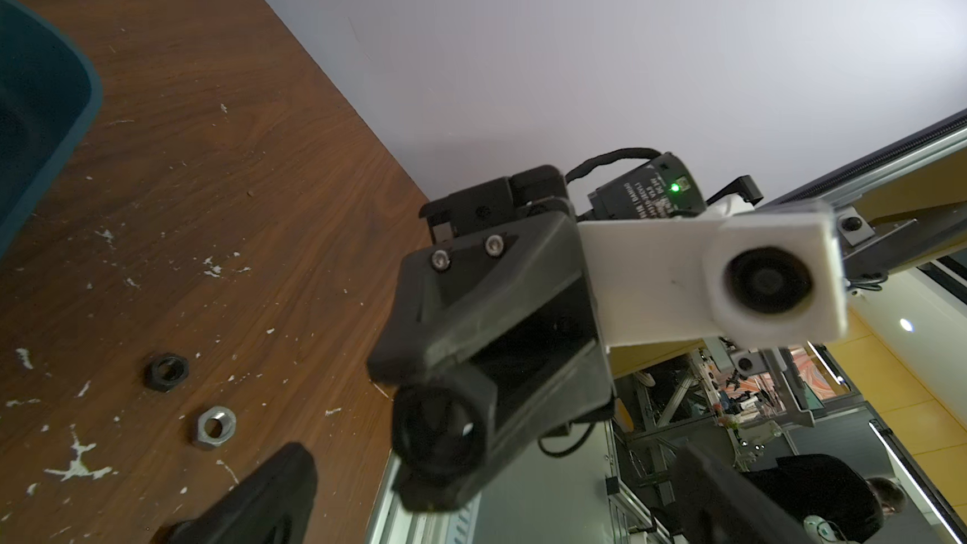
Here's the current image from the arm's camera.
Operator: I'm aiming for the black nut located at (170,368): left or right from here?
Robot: left
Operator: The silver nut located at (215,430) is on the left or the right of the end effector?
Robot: left
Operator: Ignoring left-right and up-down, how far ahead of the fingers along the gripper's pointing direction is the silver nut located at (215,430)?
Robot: ~11.8 cm
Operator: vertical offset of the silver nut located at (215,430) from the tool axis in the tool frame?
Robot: 14.6 cm down
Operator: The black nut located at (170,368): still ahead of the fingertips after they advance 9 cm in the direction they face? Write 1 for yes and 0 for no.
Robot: 1
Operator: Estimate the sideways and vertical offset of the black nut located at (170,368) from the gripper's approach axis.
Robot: 22.1 cm left / 10.4 cm down
